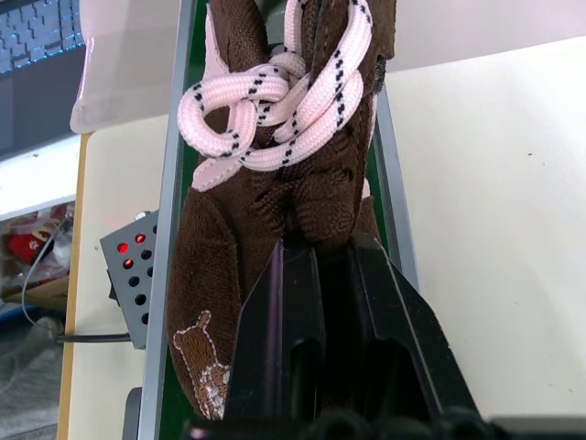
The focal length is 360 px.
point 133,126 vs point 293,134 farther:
Point 133,126
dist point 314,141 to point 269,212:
2.3 cm
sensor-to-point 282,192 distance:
8.7 cm
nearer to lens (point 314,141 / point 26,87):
Point 314,141
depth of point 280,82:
8.1 cm
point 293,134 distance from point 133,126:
19.0 cm
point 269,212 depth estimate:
9.2 cm
